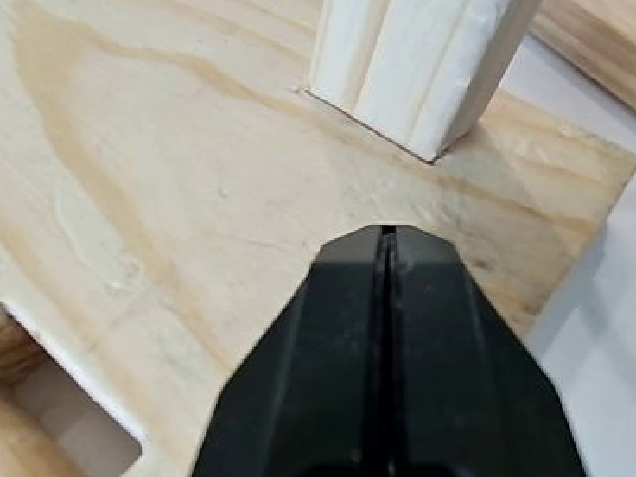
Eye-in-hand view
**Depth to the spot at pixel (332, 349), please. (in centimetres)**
6.5

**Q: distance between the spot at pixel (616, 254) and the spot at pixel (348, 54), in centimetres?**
8.7

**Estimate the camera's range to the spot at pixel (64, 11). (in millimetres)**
147

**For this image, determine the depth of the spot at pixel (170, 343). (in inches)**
4.0

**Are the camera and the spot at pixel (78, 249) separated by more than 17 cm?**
No

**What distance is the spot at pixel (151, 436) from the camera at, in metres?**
0.091

